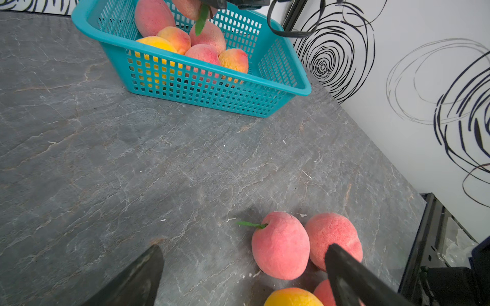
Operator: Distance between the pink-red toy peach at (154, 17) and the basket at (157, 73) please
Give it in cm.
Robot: 14.6cm
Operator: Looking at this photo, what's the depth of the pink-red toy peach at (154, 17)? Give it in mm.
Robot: 325mm
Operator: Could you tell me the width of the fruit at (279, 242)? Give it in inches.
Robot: 2.7in
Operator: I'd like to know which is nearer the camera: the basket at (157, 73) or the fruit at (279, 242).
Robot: the fruit
